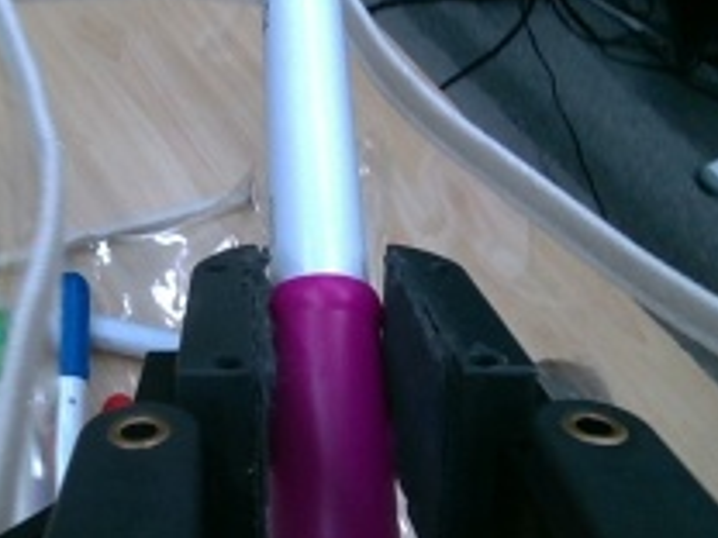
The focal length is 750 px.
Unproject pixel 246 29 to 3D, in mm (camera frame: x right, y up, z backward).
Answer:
(-72, 153, -470)

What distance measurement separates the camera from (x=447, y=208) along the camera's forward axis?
0.438m

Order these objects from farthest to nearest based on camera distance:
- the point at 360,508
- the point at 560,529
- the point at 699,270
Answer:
the point at 699,270 > the point at 360,508 > the point at 560,529

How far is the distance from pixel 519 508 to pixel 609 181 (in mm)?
1553

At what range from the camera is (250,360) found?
0.255ft

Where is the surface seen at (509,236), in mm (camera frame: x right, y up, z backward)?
(84, 19, -443)

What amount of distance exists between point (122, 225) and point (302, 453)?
290mm

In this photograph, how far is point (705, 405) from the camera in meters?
0.420

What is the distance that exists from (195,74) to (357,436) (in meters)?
0.380

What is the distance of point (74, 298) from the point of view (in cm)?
30.5

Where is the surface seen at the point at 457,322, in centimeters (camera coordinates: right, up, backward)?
(1.1, -0.6, -8.7)

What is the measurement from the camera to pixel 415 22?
5.412 ft

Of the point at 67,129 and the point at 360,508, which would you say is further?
the point at 67,129

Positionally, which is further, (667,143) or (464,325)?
(667,143)

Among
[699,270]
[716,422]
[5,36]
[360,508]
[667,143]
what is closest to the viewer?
[360,508]

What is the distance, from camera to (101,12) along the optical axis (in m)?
0.436

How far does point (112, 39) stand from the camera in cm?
42.7

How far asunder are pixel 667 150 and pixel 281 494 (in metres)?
1.721

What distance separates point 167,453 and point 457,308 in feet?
0.129

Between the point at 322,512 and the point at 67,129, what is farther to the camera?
the point at 67,129

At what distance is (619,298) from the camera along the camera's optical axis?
443 millimetres

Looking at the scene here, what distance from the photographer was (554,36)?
5.801ft

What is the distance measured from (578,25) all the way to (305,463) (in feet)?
6.232
